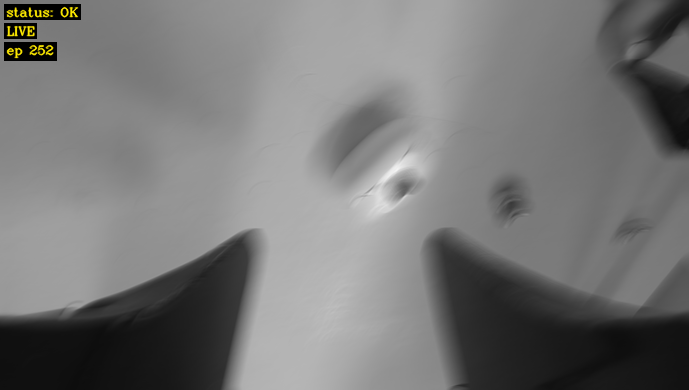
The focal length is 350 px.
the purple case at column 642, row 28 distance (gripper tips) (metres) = 0.26
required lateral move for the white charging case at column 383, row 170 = right
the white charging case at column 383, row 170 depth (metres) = 0.19
